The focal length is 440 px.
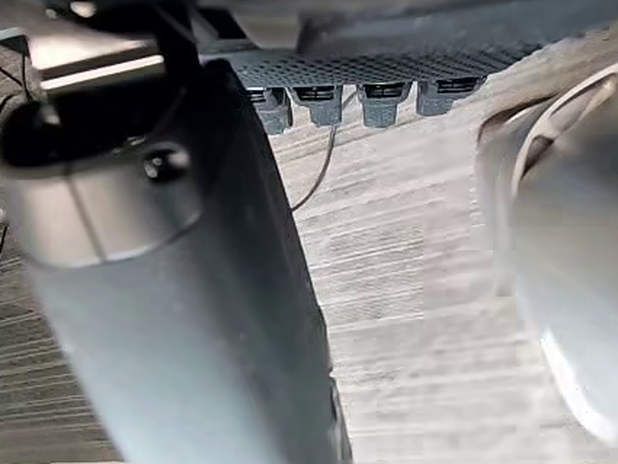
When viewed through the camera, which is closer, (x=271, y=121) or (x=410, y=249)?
(x=271, y=121)

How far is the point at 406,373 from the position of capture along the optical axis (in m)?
0.713

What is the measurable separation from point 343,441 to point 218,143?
75 mm

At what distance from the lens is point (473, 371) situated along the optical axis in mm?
672

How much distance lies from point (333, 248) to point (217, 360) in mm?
620

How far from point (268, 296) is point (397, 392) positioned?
72.7cm

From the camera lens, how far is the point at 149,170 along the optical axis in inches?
1.94

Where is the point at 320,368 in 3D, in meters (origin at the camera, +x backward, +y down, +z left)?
(-0.086, 0.026, -0.002)

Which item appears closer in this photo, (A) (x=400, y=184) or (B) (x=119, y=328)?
(B) (x=119, y=328)

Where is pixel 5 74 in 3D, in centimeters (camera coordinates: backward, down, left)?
(-79.5, -27.5, 52.8)

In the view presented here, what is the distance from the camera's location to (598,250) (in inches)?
4.92

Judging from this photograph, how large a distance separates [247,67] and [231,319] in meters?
0.049

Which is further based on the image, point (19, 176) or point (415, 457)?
point (415, 457)

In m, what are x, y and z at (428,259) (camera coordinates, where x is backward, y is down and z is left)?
(-0.637, 0.040, -0.174)

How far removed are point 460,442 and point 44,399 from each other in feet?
2.931

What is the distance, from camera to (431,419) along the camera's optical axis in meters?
0.727

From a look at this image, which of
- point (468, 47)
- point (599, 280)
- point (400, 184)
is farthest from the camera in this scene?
point (400, 184)

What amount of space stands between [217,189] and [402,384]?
73.2cm

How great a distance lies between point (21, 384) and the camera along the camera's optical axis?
1056 millimetres

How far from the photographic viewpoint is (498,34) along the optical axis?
0.061m

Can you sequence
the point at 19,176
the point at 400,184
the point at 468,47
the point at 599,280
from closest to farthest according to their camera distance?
the point at 19,176 < the point at 468,47 < the point at 599,280 < the point at 400,184

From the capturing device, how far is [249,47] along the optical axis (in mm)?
71

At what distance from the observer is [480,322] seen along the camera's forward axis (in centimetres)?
64.2
